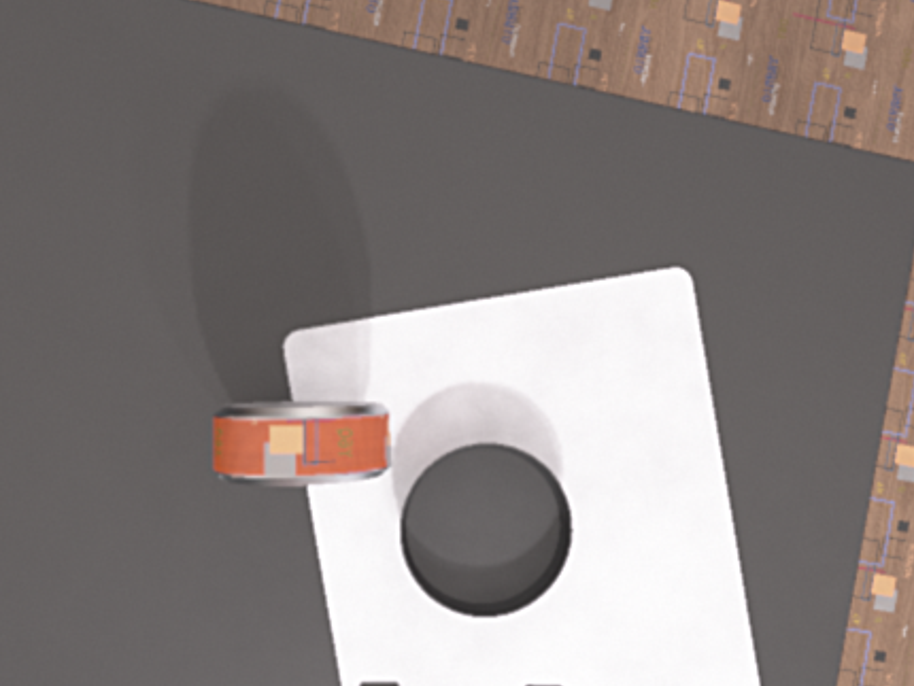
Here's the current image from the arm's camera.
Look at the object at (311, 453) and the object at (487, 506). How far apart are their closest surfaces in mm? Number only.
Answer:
21
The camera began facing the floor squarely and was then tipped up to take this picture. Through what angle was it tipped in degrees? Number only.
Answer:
6
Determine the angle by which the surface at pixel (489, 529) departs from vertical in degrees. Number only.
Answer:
90
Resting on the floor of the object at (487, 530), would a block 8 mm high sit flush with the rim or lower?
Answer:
Yep
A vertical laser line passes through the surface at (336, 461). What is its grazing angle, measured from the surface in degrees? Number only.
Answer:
66
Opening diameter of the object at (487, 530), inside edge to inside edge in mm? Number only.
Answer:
90
